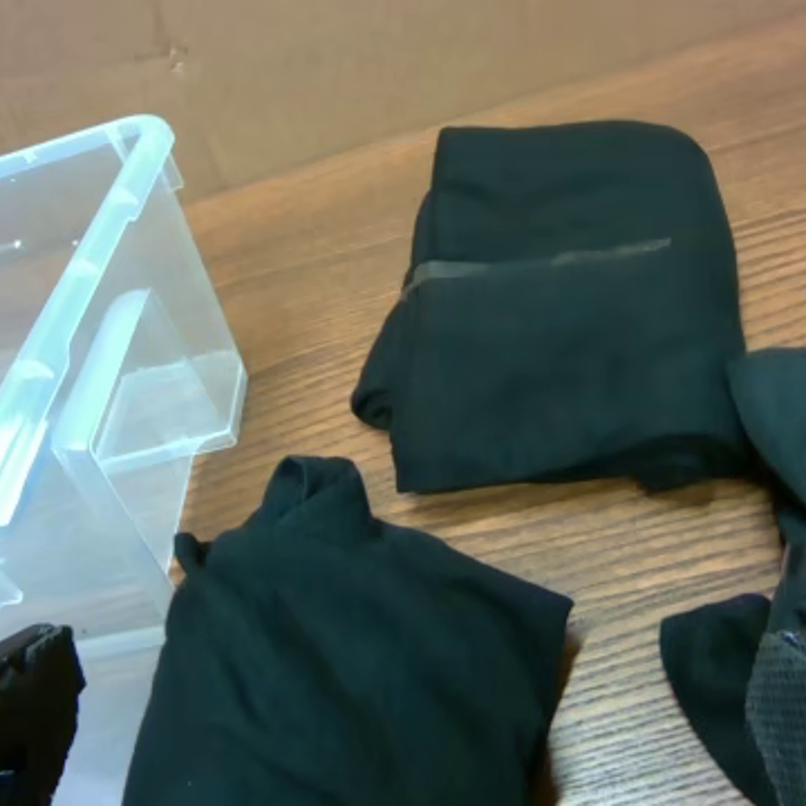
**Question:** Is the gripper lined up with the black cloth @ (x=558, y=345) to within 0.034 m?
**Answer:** no

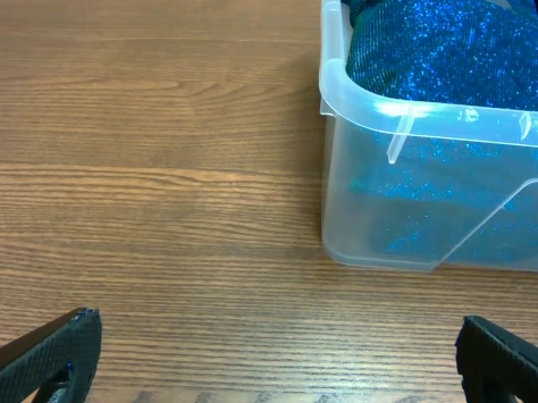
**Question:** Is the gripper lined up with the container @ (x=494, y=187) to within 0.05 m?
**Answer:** no

